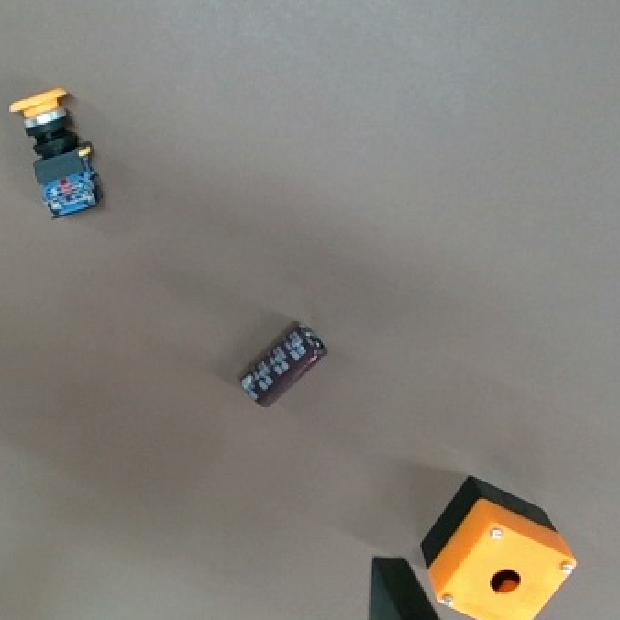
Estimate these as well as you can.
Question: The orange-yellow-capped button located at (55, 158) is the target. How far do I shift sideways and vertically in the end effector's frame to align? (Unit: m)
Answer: 0.09 m left / 0.13 m up

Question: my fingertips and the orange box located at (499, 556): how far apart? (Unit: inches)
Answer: 16 in

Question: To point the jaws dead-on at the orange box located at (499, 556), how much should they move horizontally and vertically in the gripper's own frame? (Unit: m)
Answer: 0.22 m right / 0.15 m down

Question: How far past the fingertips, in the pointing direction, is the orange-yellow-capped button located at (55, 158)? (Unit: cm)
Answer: 32 cm

